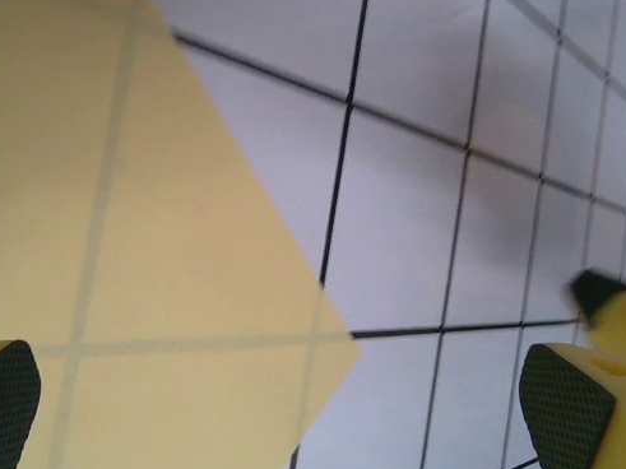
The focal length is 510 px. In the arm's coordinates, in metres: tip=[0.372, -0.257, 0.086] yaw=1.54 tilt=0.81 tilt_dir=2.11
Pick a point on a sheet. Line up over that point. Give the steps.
Sheet: at (58, 191)
Spot straight below the gripper: (106, 282)
Offset right in the image ≈ -0.014 m
Offset up in the image ≈ 0.029 m
Image right, in the arm's axes = (cos(yaw), sin(yaw)) = (cos(1.54), sin(1.54)) = (0.031, 1.000)
Image up, in the arm's axes = (-sin(yaw), cos(yaw)) = (-1.000, 0.031)
Move = offset right × image right + offset up × image up = -0.014 × (0.031, 1.000) + 0.029 × (-1.000, 0.031) = (-0.029, -0.013) m
Target = tip + move = (0.372, -0.257) + (-0.029, -0.013) = (0.343, -0.270) m
Length of the move = √((-0.029)² + (-0.013)²) = 0.032 m
Lined up to begin with (within 0.02 m)? 0.032 ≥ 0.02, so no
